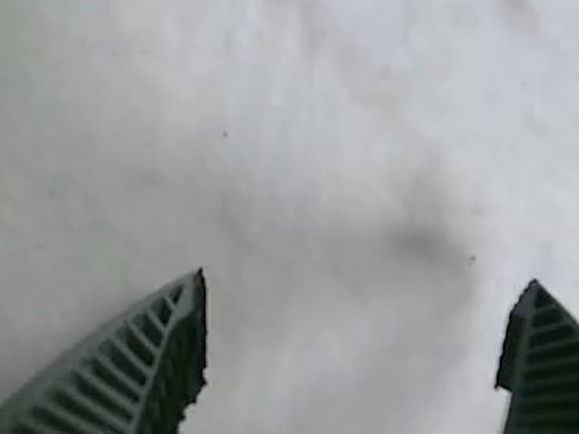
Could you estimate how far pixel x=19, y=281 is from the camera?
15.3 centimeters.
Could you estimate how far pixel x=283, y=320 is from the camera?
14.3 centimeters.
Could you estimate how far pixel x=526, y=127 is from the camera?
13.2 centimeters.
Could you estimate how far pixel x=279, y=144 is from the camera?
14.0 centimeters.
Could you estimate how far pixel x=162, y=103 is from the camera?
14.3 centimeters.
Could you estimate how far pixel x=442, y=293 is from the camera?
13.7 centimeters.
